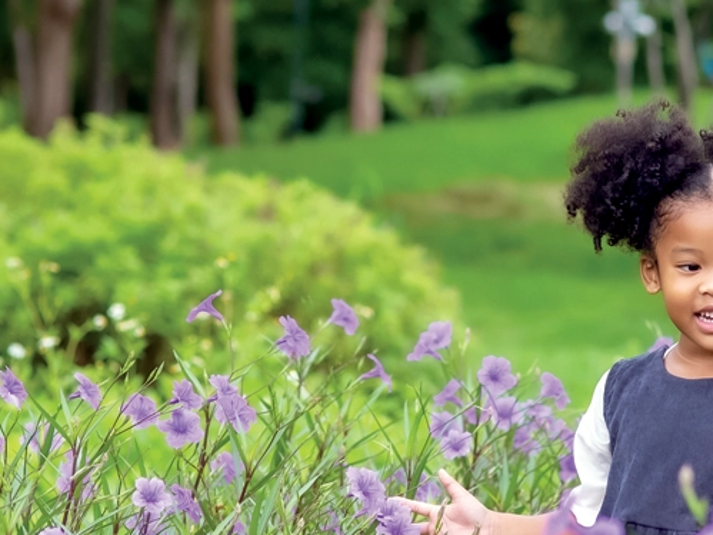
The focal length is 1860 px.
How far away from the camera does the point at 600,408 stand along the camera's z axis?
220 centimetres

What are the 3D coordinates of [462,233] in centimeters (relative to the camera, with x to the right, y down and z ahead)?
(72, -23, 1269)

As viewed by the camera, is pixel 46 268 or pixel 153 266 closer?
pixel 46 268

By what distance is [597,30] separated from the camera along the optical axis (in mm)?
38241

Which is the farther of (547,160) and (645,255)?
(547,160)

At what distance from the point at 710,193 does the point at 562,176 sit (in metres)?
14.7

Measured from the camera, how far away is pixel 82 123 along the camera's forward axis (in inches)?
1369

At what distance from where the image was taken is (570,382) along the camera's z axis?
21.1 ft

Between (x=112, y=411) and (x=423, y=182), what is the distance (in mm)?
12946

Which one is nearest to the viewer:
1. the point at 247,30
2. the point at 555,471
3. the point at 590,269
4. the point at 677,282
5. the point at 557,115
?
the point at 677,282

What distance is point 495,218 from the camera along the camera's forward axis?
44.9ft

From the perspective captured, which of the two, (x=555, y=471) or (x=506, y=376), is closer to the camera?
(x=506, y=376)

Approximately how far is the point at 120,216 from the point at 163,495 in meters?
4.07

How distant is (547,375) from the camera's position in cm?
282

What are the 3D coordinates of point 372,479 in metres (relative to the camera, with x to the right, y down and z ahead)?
(0.02, 0.24, 2.12)

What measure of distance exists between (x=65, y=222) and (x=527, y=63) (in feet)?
109

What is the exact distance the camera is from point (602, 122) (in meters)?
2.25

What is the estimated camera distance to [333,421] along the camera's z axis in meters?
2.80

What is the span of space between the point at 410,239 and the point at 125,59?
82.7ft

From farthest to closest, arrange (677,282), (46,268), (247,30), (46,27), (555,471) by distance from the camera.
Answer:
(247,30), (46,27), (46,268), (555,471), (677,282)

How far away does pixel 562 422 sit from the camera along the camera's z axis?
310 cm

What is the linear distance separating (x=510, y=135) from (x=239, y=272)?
47.8ft

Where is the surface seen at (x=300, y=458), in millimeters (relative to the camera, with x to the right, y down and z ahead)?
(-83, 290, 2858)
